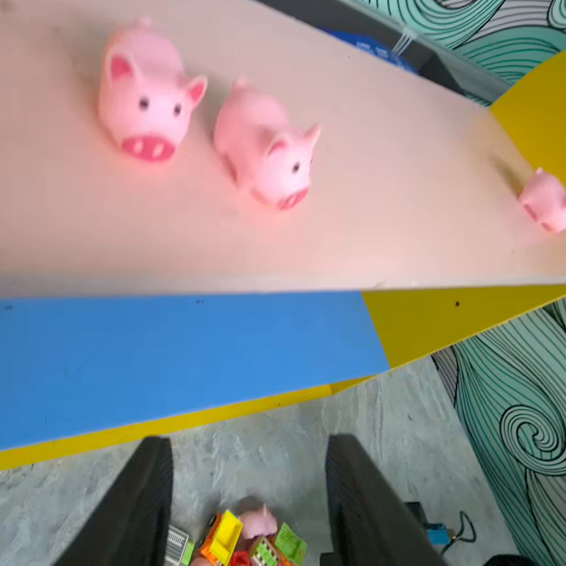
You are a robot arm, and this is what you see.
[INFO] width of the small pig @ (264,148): 4.2 centimeters.
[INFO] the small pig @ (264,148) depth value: 13.3 centimeters.
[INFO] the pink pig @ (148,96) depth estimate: 11.4 centimeters.
